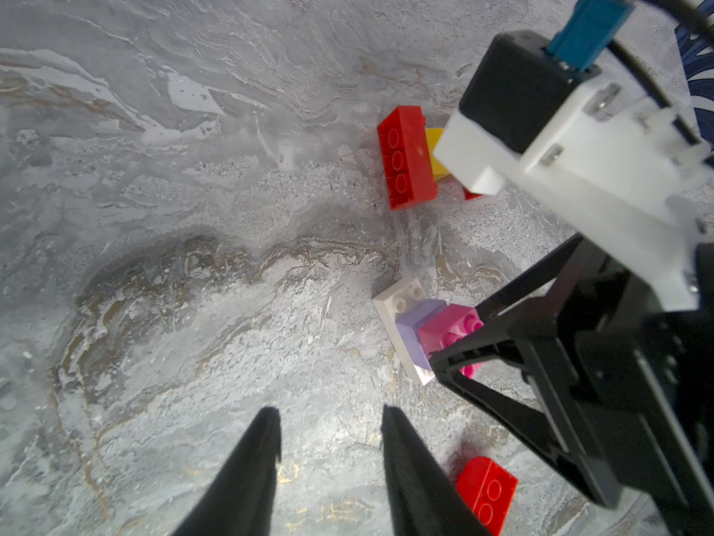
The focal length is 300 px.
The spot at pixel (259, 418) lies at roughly 89 mm from the camera.
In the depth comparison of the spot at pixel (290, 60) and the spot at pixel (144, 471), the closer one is the spot at pixel (144, 471).
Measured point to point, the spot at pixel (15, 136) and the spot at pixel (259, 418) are 192 mm apart.
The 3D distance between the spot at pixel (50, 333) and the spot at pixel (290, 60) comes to 214 mm.
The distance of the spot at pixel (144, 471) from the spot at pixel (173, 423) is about 26 mm.
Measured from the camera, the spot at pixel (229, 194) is 187 mm away.
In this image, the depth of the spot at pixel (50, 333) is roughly 147 mm.
